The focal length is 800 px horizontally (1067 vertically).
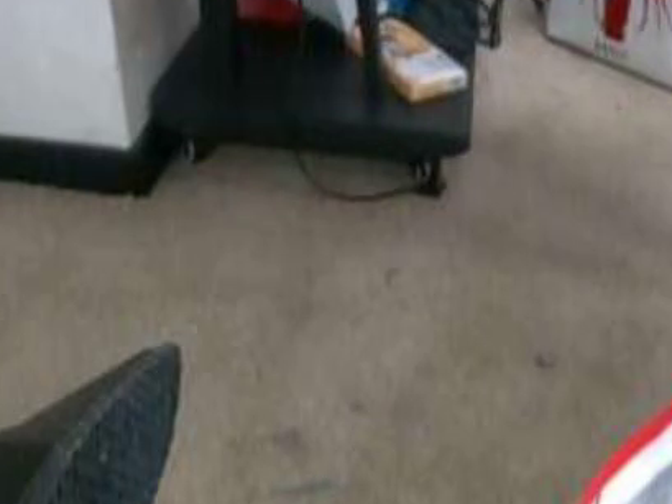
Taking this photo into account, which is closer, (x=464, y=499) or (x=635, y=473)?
(x=635, y=473)

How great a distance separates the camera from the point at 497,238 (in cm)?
99.8

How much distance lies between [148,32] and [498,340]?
0.542 m

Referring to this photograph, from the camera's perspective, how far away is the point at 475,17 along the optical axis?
4.236 feet

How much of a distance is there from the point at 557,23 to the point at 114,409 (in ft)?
4.755

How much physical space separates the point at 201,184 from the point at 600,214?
1.733 ft

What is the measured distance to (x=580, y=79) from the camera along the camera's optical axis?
4.413 ft

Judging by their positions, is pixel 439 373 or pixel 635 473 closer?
pixel 635 473

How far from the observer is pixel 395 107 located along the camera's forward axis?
107.2cm

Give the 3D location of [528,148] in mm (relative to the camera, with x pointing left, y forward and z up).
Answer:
(-288, 1168, 114)

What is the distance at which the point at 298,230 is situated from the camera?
1004mm

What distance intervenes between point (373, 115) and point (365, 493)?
0.454 m

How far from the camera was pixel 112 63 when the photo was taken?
99.7 cm

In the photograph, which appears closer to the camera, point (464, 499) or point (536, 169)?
point (464, 499)

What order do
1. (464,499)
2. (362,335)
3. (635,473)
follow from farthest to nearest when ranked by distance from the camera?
1. (362,335)
2. (464,499)
3. (635,473)

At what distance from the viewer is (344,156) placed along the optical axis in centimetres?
110.2

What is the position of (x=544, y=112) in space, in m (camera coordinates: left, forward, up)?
(-0.334, 1.248, 0.165)

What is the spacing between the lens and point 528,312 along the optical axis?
890mm

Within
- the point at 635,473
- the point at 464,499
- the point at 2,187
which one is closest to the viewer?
the point at 635,473

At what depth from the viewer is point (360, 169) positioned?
1.110 m

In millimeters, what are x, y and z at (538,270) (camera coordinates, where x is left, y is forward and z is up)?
(-249, 953, -17)

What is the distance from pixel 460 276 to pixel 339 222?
0.555ft

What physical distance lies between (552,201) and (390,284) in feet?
0.920
